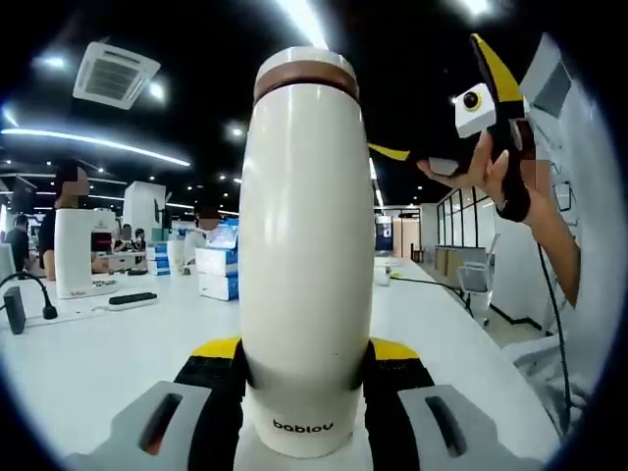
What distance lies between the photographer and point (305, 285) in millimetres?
69

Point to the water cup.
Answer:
[305,255]
